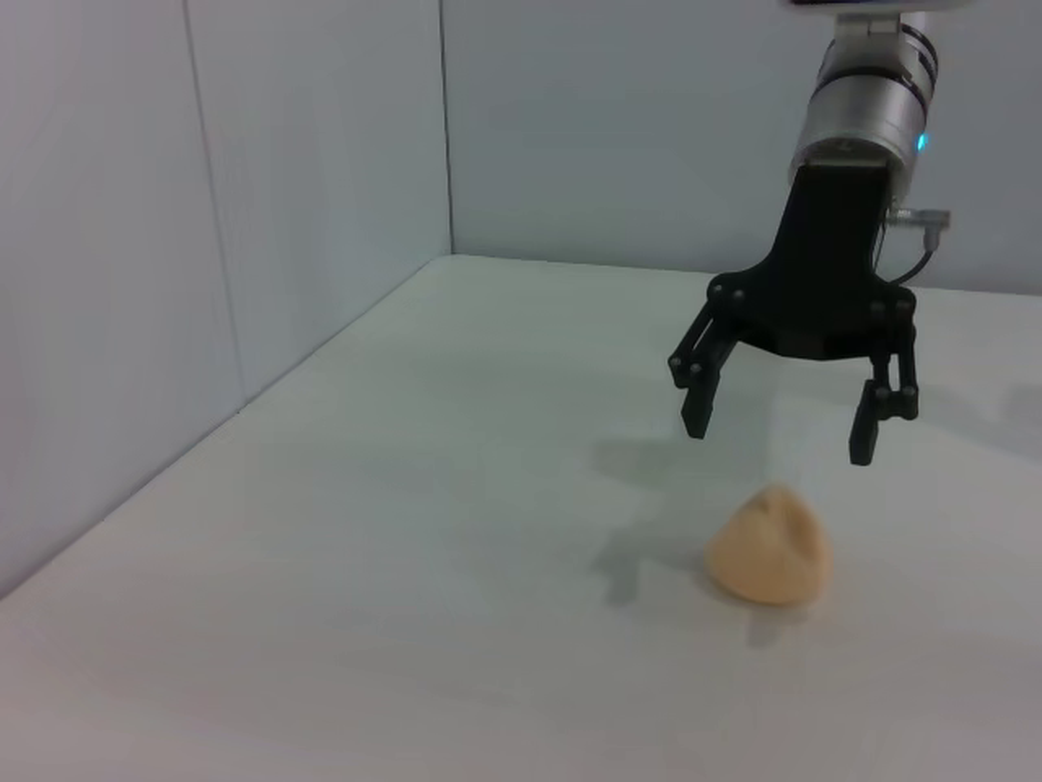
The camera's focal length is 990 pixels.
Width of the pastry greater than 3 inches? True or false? False.
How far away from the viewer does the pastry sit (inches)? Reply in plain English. I'd estimate 18.8 inches.
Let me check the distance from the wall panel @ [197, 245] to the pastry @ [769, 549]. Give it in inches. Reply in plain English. I'd say 15.0 inches.
